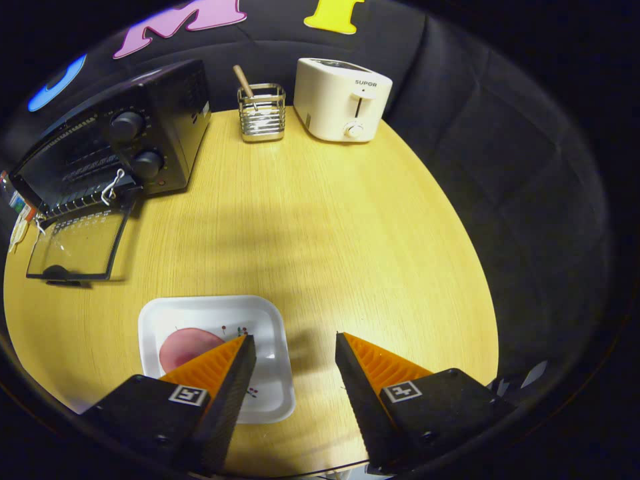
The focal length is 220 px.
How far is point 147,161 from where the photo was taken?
0.160 metres

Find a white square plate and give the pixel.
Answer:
(263, 319)

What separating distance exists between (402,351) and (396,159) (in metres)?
0.355

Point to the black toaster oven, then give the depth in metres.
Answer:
[131,147], 0.139 metres

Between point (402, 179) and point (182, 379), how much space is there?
38.4 centimetres

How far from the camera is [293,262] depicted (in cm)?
22.2

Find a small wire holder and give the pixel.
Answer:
(261,113)

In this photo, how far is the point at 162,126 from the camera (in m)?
0.142

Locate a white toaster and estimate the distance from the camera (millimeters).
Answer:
(340,100), 256 millimeters

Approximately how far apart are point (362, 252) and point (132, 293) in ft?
0.898

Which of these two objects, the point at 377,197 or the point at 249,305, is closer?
the point at 249,305

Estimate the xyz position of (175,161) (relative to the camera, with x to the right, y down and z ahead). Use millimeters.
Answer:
(-166, -108, 192)

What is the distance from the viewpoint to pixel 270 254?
0.727ft

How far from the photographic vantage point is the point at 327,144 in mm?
345

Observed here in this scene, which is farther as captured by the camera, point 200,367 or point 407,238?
point 407,238

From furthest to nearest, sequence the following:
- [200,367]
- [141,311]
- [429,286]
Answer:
[429,286], [141,311], [200,367]

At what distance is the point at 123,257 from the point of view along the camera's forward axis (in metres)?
0.180

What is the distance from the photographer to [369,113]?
0.284 meters

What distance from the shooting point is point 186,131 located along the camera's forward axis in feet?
0.674

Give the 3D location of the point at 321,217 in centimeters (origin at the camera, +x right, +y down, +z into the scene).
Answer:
(0.2, -3.2, 25.8)

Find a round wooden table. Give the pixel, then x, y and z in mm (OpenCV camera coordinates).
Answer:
(329, 233), at (11, -9, 248)

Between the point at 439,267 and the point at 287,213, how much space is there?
21.2 centimetres
